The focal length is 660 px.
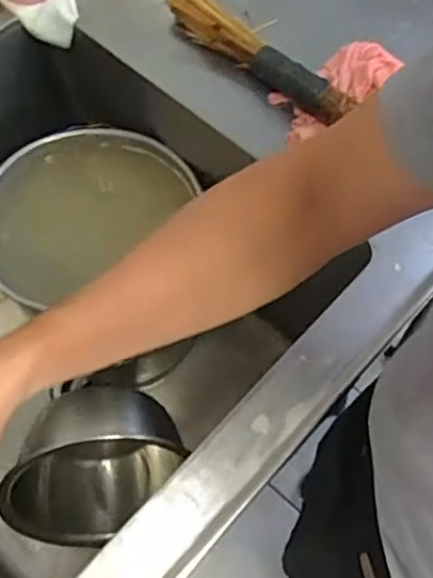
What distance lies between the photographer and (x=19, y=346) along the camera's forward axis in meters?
0.380

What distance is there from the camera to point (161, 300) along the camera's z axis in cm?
40.8

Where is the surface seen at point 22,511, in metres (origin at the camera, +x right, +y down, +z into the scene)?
(-0.244, 0.284, 0.841)

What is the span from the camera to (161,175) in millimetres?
860

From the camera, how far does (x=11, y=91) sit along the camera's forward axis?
2.753 feet

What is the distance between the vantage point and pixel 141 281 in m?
0.407

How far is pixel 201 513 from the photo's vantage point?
21.48 inches

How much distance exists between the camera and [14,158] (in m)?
0.822

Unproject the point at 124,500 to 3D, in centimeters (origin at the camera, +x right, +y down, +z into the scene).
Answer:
(-12.1, 28.3, 87.1)

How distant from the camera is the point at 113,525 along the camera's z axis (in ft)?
2.792

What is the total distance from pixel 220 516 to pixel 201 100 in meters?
0.461

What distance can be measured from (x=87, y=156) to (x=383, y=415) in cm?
53.2

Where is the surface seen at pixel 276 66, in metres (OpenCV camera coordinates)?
(0.068, -0.242, 0.739)

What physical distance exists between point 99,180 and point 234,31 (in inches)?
9.56

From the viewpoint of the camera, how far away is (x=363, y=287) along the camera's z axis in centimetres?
63.9
